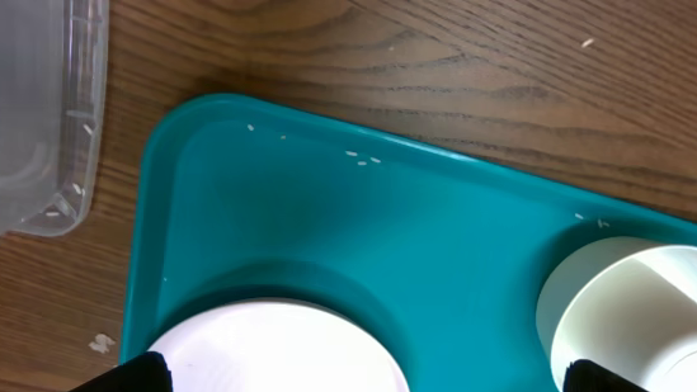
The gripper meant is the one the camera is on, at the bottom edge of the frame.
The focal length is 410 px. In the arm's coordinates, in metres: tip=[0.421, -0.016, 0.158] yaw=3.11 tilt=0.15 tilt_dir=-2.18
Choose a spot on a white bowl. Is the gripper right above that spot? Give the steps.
White bowl: at (644, 305)
Spot straight below the gripper: (344, 198)
Gap right in the image ≈ 0.156 m
Gap up in the image ≈ -0.043 m
Image right, in the arm's axes = (cos(yaw), sin(yaw)) = (cos(3.11), sin(3.11)) = (-1.000, 0.032)
Image up, in the arm's axes = (-sin(yaw), cos(yaw)) = (-0.032, -1.000)
Move = gap right × image right + gap up × image up = 0.156 × (-1.000, 0.032) + (-0.043) × (-0.032, -1.000) = (-0.155, 0.048) m
Goal = tip + move = (0.421, -0.016) + (-0.155, 0.048) = (0.266, 0.032) m
Distance to move = √((-0.155)² + 0.048²) = 0.162 m
Lined up (within 0.02 m)? 0.162 ≥ 0.02, so no
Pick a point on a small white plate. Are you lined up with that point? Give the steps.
Small white plate: at (292, 388)
Spot straight below the gripper: (344, 198)
Gap right in the image ≈ -0.037 m
Gap up in the image ≈ -0.137 m
Image right, in the arm's axes = (cos(yaw), sin(yaw)) = (cos(3.11), sin(3.11)) = (-1.000, 0.032)
Image up, in the arm's axes = (-sin(yaw), cos(yaw)) = (-0.032, -1.000)
Move = gap right × image right + gap up × image up = -0.037 × (-1.000, 0.032) + (-0.137) × (-0.032, -1.000) = (0.041, 0.136) m
Goal = tip + move = (0.421, -0.016) + (0.041, 0.136) = (0.462, 0.120) m
Distance to move = √(0.041² + 0.136²) = 0.142 m
Lined up (within 0.02 m)? 0.142 ≥ 0.02, so no
